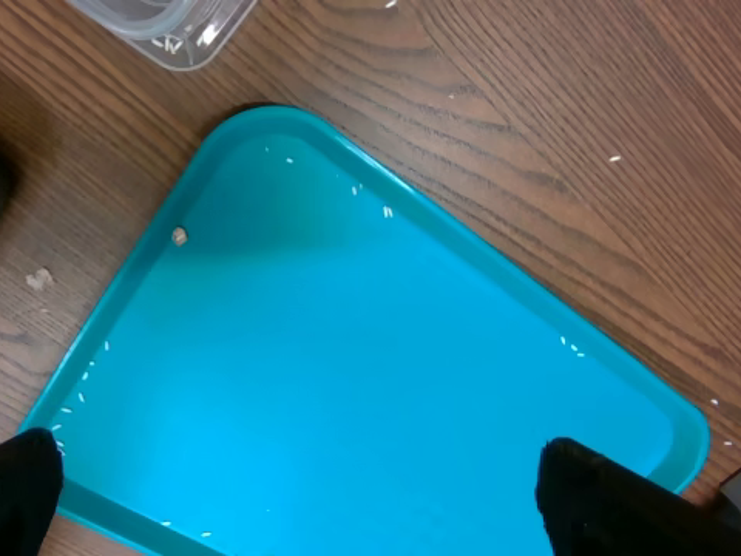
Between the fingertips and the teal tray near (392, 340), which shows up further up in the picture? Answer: the teal tray near (392, 340)
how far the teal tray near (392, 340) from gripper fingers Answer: roughly 23.5 centimetres
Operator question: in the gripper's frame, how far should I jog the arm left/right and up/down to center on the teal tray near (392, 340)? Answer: right 5.9 centimetres, down 10.5 centimetres
